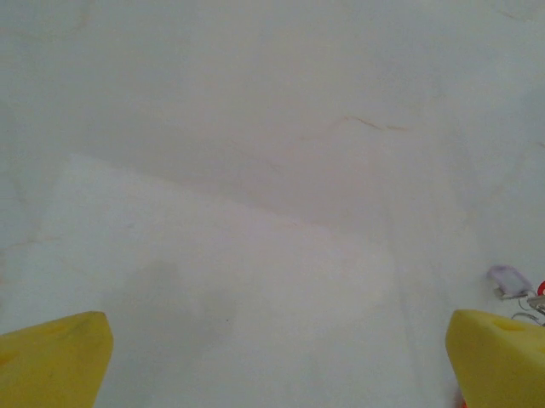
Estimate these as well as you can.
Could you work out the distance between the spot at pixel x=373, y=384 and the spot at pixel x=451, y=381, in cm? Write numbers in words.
Eight centimetres
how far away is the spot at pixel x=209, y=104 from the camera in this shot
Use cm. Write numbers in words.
Twenty-six centimetres
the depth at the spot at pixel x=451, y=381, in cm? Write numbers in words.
Twenty-eight centimetres
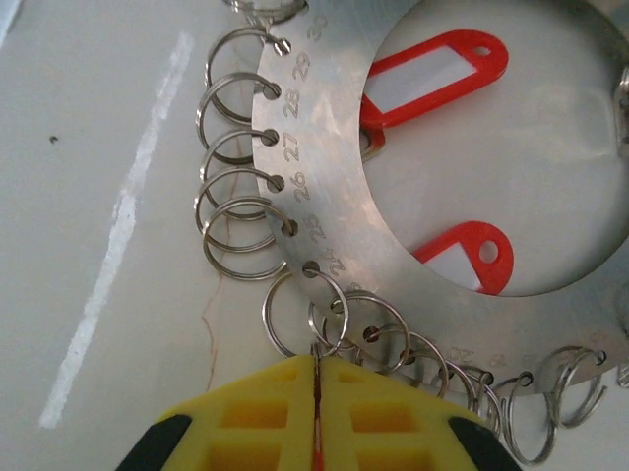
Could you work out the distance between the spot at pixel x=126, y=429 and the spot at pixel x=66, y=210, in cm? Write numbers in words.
Six centimetres
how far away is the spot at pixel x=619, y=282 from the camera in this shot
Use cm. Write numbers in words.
Eleven centimetres
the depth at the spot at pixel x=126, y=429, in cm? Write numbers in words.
Ten centimetres
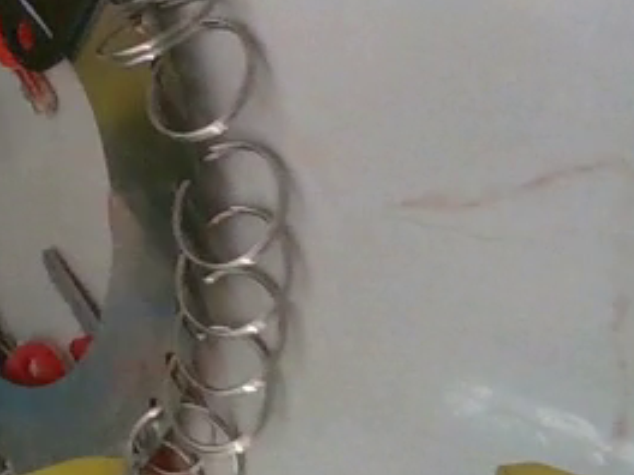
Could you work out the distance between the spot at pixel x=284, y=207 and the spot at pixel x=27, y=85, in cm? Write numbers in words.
Eight centimetres
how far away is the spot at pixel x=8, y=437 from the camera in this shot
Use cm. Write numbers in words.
Twenty-three centimetres
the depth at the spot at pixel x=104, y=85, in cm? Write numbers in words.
Eighteen centimetres
